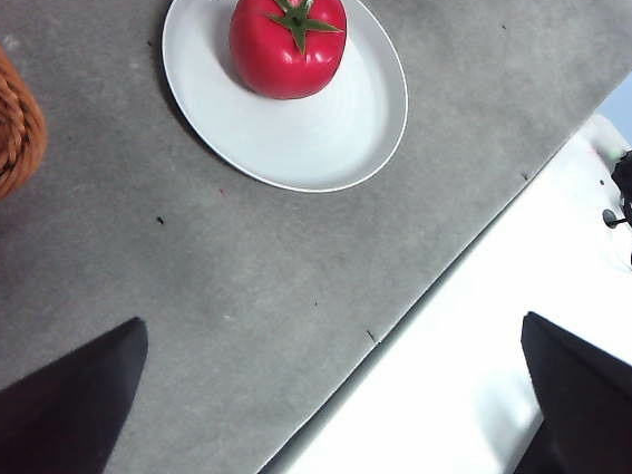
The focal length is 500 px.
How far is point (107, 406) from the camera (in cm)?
10.4
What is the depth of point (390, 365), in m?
0.348
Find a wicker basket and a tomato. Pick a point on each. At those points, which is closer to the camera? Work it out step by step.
Wicker basket: at (9, 136), depth: about 23.1 cm
Tomato: at (289, 25), depth: about 31.0 cm
Comparison: 23.1 < 31.0
Closer: wicker basket
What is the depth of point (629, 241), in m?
0.496
